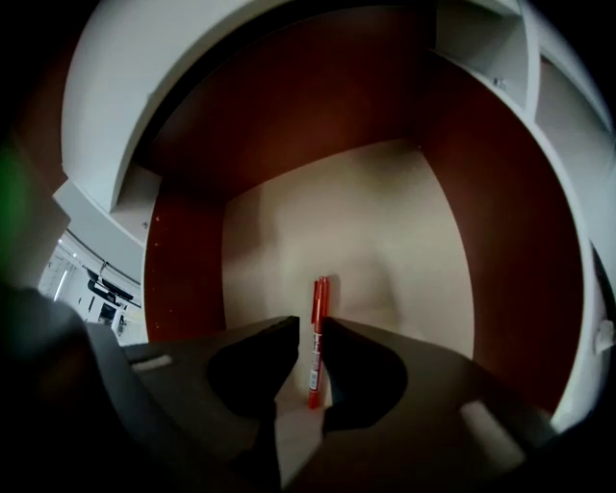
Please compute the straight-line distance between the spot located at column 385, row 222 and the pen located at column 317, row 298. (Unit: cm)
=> ~9.5 cm
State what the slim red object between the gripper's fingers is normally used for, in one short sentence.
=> It is normally used for writing or drawing.
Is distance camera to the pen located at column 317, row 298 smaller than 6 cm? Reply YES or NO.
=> NO
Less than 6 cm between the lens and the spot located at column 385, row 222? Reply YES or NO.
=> NO
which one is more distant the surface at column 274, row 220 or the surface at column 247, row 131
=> the surface at column 274, row 220
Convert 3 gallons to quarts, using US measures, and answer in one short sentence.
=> Three US gallons is equal to 12 quarts.
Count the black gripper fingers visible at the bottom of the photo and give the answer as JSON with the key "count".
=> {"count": 2}
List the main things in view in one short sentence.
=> There is a red pen, a black two-fingered gripper, and a compartment with reddish-brown walls, a pale base and white edges.
